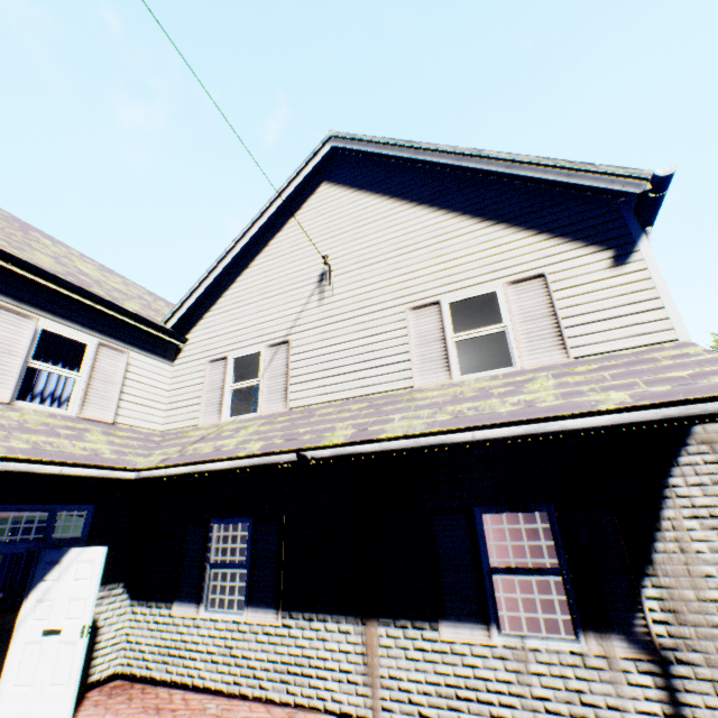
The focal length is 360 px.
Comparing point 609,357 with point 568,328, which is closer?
point 609,357

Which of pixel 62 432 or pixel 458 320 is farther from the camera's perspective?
pixel 458 320

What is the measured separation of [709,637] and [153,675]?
828 cm

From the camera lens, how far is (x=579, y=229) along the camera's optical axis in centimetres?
593

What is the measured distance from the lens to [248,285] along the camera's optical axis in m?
9.02

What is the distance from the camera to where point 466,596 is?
4832mm

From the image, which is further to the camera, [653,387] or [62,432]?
[62,432]

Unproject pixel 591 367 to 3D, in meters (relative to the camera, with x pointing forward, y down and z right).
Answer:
(4.88, 0.11, 3.16)

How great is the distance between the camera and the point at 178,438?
762 centimetres

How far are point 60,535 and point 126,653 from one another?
11.0 meters

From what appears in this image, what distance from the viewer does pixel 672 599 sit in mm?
4023

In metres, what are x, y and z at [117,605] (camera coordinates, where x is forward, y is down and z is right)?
(6.93, 4.75, -4.66)

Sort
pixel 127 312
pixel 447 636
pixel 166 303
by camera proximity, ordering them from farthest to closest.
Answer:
pixel 166 303
pixel 127 312
pixel 447 636

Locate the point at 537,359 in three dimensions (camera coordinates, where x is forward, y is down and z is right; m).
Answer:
(5.48, 0.01, 2.73)

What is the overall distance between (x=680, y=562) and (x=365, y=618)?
159 inches

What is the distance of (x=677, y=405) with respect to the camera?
363 cm

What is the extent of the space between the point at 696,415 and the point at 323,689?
19.4ft

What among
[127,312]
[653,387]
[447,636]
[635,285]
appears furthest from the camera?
[127,312]

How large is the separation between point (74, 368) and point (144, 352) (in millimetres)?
1378

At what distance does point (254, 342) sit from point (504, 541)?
7.34 metres

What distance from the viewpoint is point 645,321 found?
5.07 metres

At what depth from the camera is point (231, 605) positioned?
30.6ft

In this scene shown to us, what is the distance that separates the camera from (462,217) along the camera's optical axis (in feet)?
23.0
